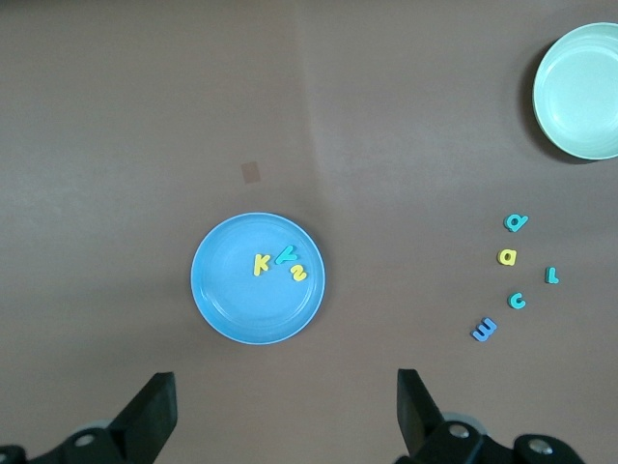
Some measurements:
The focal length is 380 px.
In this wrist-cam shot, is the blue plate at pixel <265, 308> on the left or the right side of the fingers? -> Left, that's it.
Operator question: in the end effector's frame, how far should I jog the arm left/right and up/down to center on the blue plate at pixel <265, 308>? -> You'd move 6.3 cm to the left and 8.5 cm down.
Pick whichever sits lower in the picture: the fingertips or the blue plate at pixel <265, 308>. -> The fingertips are lower in the picture.
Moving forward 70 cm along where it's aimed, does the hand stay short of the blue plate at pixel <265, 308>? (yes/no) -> no
